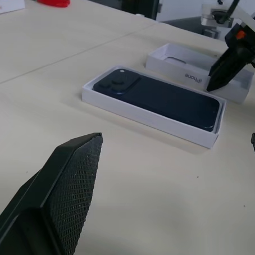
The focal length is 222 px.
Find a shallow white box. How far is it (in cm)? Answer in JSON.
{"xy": [137, 112], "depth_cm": 25.8}
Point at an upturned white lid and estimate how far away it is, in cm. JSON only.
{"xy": [191, 74], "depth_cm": 37.1}
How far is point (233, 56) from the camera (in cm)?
31.9
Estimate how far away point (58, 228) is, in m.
0.061
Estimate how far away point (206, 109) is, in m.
0.278
